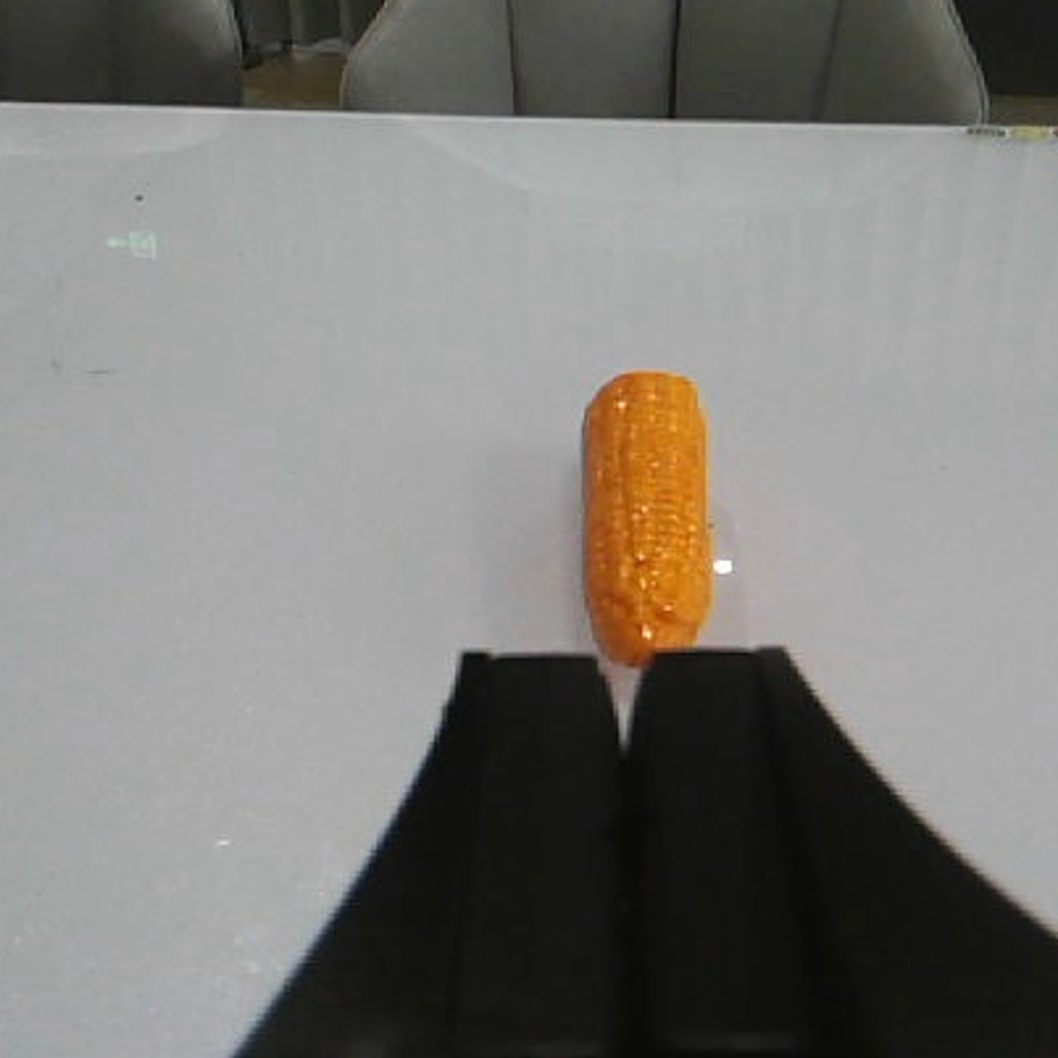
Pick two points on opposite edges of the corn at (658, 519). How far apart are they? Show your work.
Physical size ~ 4.0 cm
Opposite edges: (585, 519), (711, 519)
Size in pixels = 711 - 585 = 126 px
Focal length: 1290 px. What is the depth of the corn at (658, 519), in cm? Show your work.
Depth = focal length * physical size / size in pixels = 1290 * 4.0 / 126 = 41.0 cm
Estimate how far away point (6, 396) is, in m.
0.53
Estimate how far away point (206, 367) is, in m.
0.56
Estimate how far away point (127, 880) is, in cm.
32.0
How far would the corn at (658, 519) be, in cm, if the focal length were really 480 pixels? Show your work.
Depth = focal length * physical size / size in pixels = 480 * 4.0 / 126 = 15.2 cm
